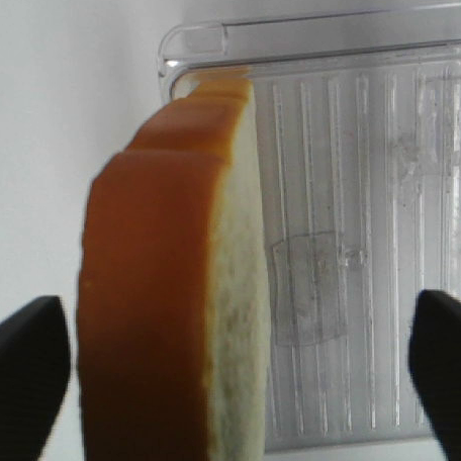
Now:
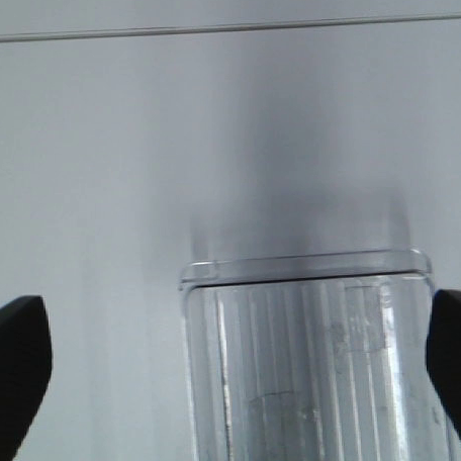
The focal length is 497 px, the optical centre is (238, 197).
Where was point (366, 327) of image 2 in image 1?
[451, 139]
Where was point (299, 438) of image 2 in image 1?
[339, 290]
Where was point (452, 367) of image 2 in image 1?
on the gripper
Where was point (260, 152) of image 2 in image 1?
out of view
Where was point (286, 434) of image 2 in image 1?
[321, 285]
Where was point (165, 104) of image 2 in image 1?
out of view
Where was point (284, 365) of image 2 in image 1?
[323, 195]
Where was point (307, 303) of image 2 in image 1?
[364, 104]
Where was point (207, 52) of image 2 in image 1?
out of view
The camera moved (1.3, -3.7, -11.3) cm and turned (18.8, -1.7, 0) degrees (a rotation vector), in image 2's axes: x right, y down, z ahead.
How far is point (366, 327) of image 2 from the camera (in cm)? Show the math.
Match in image 1: (451, 139)
Lens distortion: small
Without the rotation = (451, 139) rotated by (-18.8, 1.7, 0) degrees = (472, 304)
Disparity in x = 472 - 366 = 106 px
Pixels from centre = 472 - 238 = 234 px
Depth = (focal length · move right - pixels from centre · move ahead) / disparity = (497 · 1.3 - 234 · (-11.3)) / 106 = (646.1 - (-2644.2)) / 106 = 3290.3 / 106 = 31.0 cm
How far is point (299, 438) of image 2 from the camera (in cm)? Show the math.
Match in image 1: (339, 290)
Lens distortion: small
Without the rotation = (339, 290) rotated by (-18.8, 1.7, 0) degrees = (369, 478)
Disparity in x = 369 - 299 = 70 px
Pixels from centre = 369 - 238 = 131 px
Depth = (focal length · move right - pixels from centre · move ahead) / disparity = (497 · 1.3 - 131 · (-11.3)) / 70 = (646.1 - (-1480.3)) / 70 = 2126.4 / 70 = 30.4 cm
